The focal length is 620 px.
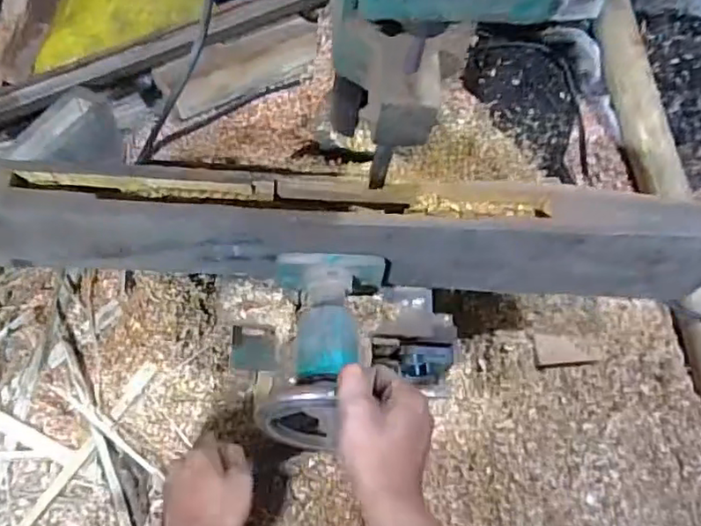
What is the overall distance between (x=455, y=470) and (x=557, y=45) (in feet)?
1.966

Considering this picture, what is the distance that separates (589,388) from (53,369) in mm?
664

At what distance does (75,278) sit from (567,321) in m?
0.612

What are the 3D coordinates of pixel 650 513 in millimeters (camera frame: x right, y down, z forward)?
(353, 301, 804)

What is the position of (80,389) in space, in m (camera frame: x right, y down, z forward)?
(-0.337, 0.159, 0.729)

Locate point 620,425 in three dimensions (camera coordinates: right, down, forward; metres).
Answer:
(0.325, 0.201, 0.821)

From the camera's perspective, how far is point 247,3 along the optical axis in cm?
91.4

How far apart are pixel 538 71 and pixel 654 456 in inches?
20.89

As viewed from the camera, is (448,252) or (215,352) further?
(215,352)

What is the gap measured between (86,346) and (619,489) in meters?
0.676

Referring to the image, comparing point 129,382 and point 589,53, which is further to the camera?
point 589,53

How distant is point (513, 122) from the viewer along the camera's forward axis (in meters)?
0.895

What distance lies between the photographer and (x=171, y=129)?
2.979 ft

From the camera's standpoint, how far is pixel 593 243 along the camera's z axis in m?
0.602

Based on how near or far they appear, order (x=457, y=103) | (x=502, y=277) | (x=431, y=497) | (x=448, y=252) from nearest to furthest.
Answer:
1. (x=448, y=252)
2. (x=502, y=277)
3. (x=431, y=497)
4. (x=457, y=103)

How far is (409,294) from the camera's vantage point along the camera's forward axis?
0.664 metres

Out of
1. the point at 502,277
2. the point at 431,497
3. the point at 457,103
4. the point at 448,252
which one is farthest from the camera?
the point at 457,103

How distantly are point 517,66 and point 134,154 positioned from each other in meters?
0.568

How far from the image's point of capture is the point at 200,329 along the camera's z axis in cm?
74.2

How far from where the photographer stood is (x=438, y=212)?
0.597 metres

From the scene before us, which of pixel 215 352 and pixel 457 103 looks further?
pixel 457 103

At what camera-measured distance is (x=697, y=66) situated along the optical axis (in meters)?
0.986

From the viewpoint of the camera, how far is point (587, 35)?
92.6 centimetres
